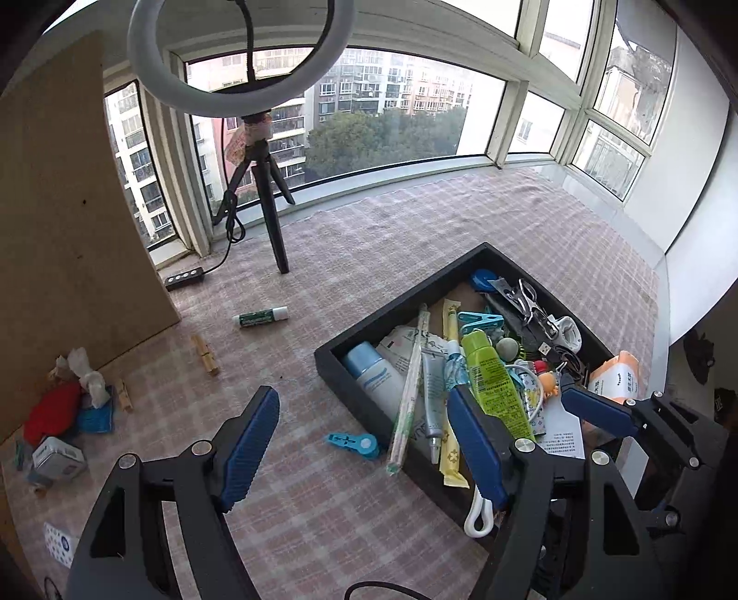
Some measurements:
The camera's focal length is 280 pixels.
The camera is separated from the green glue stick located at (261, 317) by 331 mm.
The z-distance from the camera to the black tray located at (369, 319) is 304 mm.
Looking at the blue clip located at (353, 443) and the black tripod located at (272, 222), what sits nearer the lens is the blue clip.
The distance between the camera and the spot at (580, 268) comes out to 494 mm.
